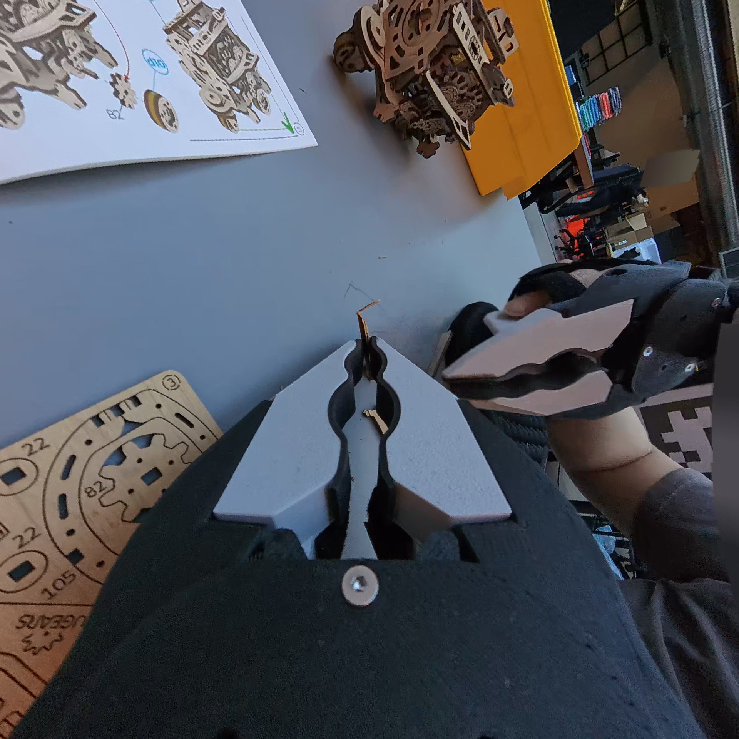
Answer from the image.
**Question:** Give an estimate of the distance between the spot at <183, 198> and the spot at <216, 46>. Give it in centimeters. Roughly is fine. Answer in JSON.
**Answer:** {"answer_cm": 8}

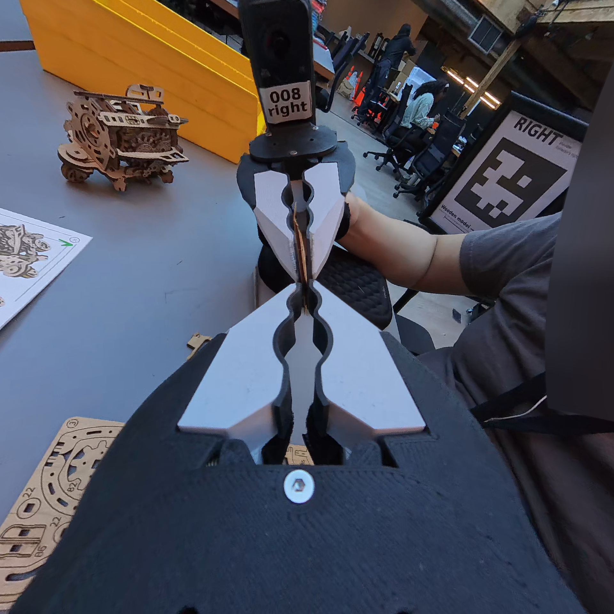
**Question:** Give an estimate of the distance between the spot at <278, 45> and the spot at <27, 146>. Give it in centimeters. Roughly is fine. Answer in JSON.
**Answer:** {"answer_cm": 27}

